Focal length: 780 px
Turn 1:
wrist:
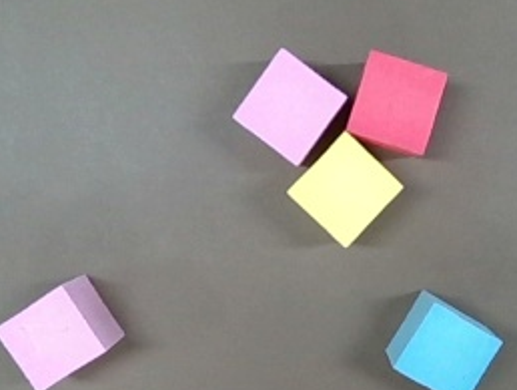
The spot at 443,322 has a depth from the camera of 56 centimetres.
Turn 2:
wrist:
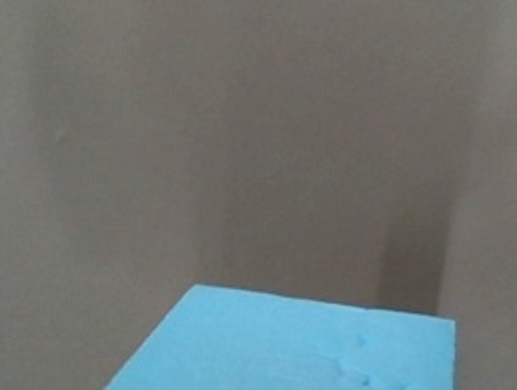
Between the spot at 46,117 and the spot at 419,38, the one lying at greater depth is the spot at 46,117.
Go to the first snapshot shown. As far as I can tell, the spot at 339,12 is 62 centimetres from the camera.
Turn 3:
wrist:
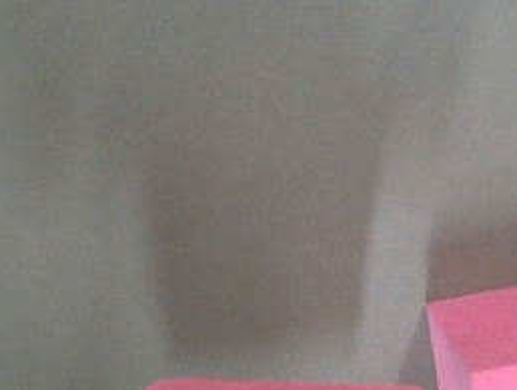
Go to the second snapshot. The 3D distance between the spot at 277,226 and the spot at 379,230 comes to 3 centimetres.
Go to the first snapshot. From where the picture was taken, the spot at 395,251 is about 63 centimetres away.
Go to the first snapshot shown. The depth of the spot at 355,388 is 63 centimetres.
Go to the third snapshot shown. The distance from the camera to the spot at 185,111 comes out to 24 centimetres.
